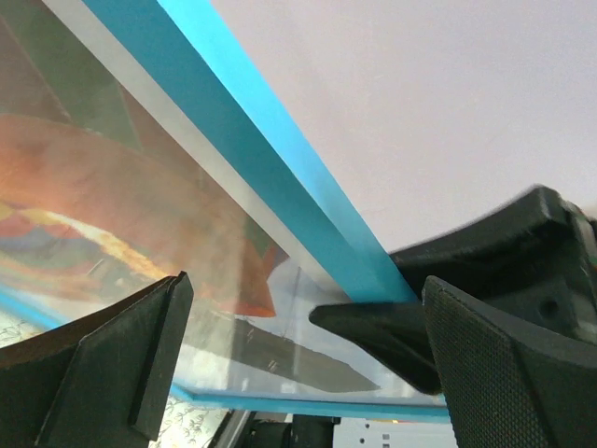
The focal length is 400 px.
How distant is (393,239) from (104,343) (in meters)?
0.647

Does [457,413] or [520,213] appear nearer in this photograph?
[457,413]

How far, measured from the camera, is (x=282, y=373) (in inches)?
11.49

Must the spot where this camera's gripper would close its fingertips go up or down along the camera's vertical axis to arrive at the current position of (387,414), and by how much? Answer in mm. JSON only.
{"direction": "down", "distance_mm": 107}

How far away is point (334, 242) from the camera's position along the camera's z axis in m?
0.161

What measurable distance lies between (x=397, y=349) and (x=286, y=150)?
117 millimetres

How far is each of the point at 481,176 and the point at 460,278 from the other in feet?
1.511

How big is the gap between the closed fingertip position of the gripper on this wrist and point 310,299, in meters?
0.059

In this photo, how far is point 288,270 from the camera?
190mm

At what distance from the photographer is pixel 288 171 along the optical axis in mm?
135

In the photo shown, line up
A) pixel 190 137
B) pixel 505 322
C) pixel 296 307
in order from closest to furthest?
pixel 505 322
pixel 190 137
pixel 296 307

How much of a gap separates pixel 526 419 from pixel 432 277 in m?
0.066

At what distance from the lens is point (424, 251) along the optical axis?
0.197 metres

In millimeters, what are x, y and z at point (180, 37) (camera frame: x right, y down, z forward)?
(-31, -49, 107)

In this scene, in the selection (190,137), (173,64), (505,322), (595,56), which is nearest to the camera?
(505,322)

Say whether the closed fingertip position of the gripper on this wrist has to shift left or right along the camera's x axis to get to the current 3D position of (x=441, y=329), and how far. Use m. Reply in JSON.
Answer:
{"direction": "right", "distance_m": 0.043}

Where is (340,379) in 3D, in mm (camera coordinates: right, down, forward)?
(29, 104, 267)

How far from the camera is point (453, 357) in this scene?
112mm

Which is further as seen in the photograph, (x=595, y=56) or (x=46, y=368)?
(x=595, y=56)

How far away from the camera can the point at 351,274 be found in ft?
0.580

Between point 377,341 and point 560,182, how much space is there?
0.519 metres

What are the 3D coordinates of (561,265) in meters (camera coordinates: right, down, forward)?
(0.107, 0.017, 0.159)

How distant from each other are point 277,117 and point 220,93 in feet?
0.070

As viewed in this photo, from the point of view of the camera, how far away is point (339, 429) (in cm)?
49.0

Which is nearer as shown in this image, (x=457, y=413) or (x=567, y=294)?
(x=457, y=413)

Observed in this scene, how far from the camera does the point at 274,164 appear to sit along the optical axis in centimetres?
13.4

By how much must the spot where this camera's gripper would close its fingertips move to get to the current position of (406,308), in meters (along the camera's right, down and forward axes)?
(0.048, 0.018, 0.032)
